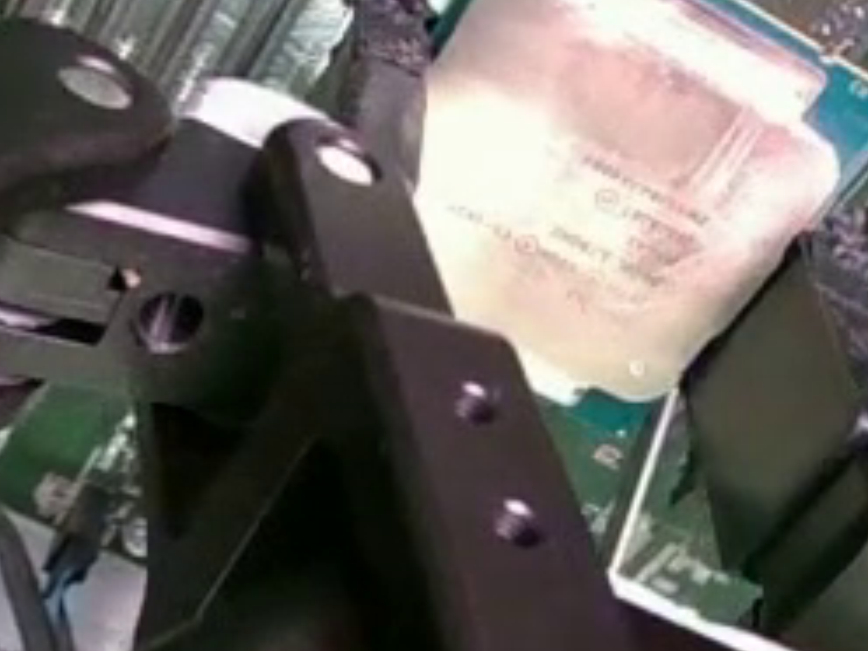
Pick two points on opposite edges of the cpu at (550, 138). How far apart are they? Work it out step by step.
Real span ≈ 4.1 cm
Endpoints: (432, 66), (764, 268)
Apparent span = √((764 − 432)² + (268 − 66)²) = 389 px
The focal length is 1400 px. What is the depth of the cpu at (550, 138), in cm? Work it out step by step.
Depth = focal length × real span / apparent span = 1400 × 4.1 / 389 = 14.8 cm
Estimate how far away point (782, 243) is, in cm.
14.7
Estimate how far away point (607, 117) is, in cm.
13.8
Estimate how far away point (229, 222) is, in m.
0.11
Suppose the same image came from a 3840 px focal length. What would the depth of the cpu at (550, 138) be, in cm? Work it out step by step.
Depth = focal length × real span / apparent span = 3840 × 4.1 / 389 = 40.5 cm
